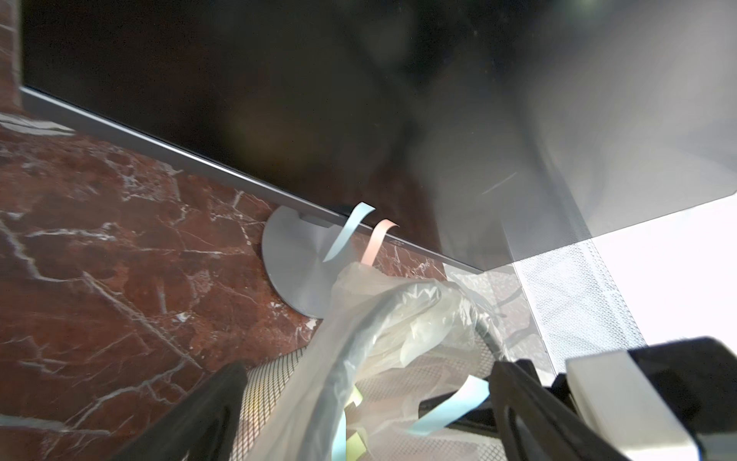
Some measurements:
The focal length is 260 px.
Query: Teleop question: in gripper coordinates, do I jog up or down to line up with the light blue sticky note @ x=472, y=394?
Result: down
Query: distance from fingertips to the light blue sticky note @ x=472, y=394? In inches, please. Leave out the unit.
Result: 4.5
